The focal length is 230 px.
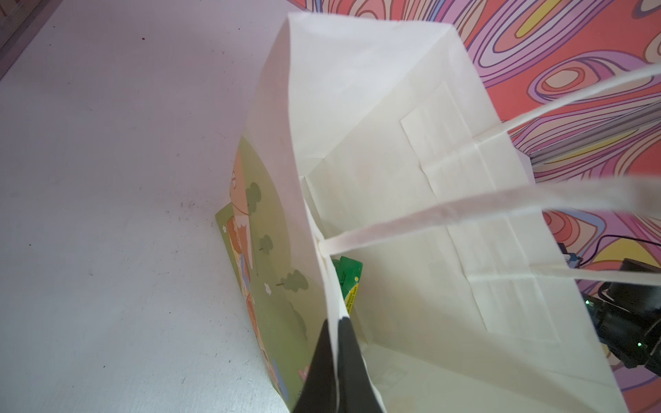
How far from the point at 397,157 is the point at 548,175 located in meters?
0.918

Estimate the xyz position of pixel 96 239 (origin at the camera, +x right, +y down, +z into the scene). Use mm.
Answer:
(-242, 35, 236)

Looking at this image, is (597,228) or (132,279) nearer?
(132,279)

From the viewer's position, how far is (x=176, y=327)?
0.247 metres

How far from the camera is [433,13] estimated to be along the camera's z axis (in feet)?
1.584

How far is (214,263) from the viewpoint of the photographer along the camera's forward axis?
0.914 feet

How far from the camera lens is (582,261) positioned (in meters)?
0.665

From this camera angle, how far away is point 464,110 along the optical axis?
150 mm

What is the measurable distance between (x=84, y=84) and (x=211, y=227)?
20.8 cm

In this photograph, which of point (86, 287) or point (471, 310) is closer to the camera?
point (471, 310)

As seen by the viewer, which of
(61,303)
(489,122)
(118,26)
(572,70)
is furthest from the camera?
(572,70)

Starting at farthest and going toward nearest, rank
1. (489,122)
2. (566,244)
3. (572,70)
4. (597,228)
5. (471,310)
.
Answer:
(566,244) → (597,228) → (572,70) → (471,310) → (489,122)

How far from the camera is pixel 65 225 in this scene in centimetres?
22.9

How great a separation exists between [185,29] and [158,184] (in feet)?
0.751

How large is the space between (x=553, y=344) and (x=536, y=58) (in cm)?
65.0

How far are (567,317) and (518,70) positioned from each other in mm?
642

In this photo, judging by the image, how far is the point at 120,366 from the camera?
221 mm

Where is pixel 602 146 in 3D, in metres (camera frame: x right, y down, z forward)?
(0.808, -0.159, 0.690)

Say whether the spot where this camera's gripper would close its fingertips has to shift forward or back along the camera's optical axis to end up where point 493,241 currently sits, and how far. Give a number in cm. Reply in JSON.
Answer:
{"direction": "forward", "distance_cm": 6.9}

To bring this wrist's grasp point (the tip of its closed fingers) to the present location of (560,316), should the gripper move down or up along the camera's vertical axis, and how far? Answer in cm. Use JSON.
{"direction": "down", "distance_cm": 2.0}

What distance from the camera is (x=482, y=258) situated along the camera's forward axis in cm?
17.3

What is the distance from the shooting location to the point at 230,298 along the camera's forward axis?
276mm

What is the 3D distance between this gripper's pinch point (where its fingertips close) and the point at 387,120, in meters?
0.148

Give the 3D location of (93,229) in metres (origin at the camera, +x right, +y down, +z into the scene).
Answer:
(-0.246, 0.026, 0.237)

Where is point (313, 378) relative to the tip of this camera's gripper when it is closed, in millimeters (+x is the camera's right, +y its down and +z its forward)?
(-5, -5, -29)

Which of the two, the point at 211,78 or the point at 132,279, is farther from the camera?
the point at 211,78

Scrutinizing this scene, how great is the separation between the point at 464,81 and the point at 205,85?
33.6 cm
